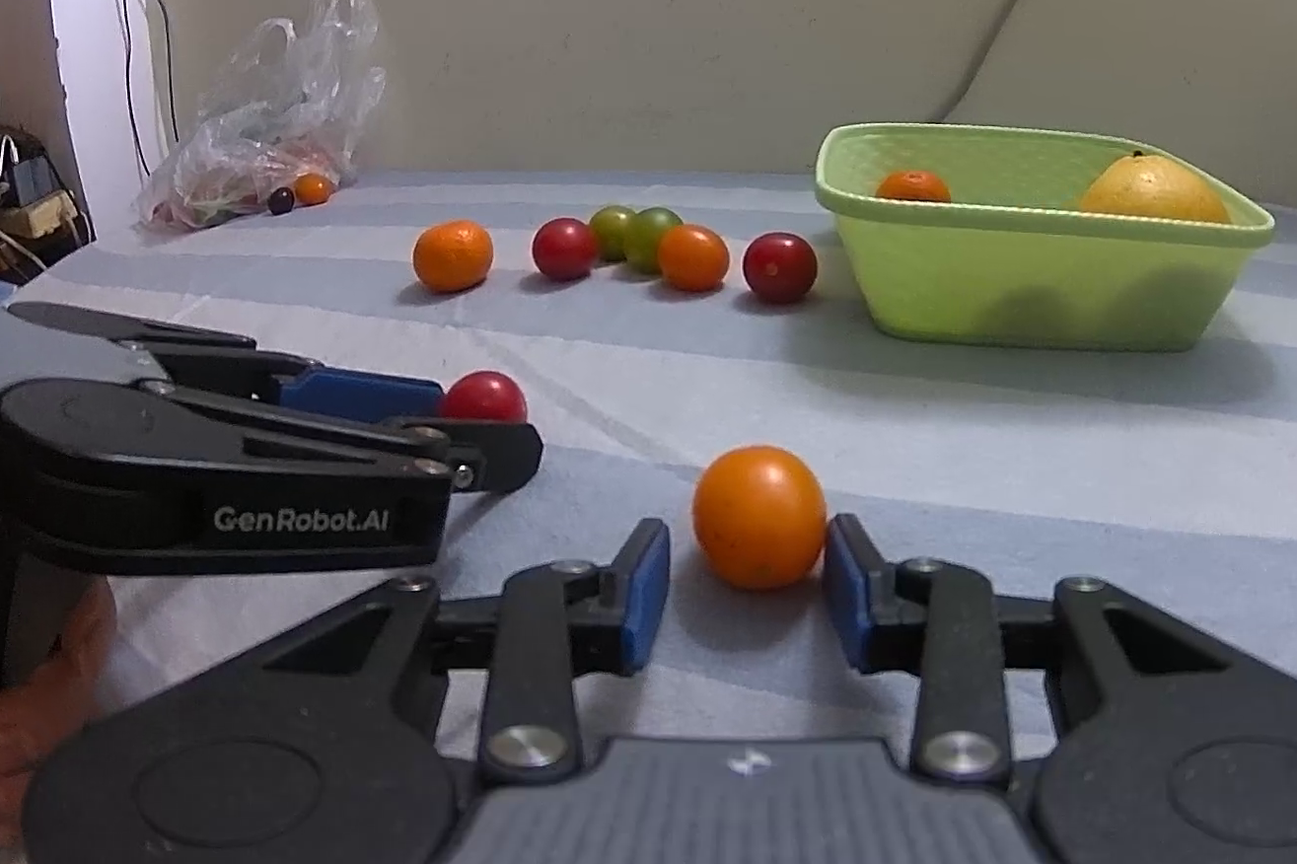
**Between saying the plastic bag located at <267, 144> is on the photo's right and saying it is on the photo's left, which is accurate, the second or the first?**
The second

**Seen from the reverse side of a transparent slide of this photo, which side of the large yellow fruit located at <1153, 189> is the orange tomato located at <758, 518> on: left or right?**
Right

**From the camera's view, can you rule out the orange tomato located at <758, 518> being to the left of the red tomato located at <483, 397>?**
Yes

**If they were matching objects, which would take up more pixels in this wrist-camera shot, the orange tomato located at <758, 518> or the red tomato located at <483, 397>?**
The orange tomato

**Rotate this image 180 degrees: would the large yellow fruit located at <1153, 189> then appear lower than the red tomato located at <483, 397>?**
Yes

